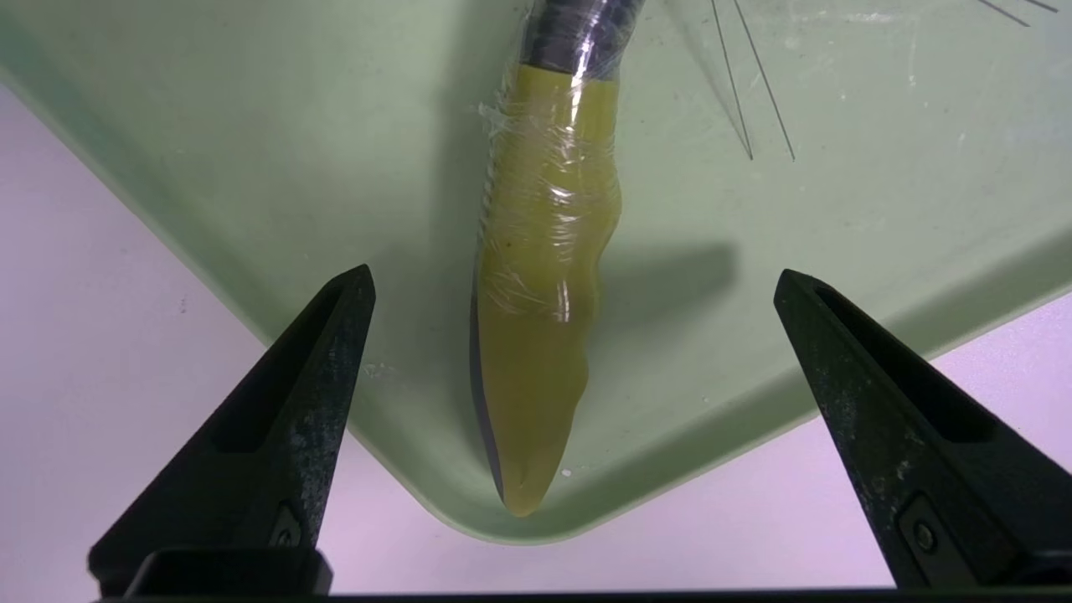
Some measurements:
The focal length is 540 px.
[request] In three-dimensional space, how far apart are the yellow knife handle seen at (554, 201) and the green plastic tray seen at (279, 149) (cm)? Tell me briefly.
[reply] About 7.1 cm.
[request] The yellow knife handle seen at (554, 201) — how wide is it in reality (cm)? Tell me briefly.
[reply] Around 2.7 cm, I'd say.
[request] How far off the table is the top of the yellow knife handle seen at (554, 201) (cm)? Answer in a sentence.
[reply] It reaches 3.3 cm.
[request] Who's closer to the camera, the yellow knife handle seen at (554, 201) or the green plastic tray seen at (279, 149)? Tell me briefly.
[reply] The yellow knife handle, by the look of it.
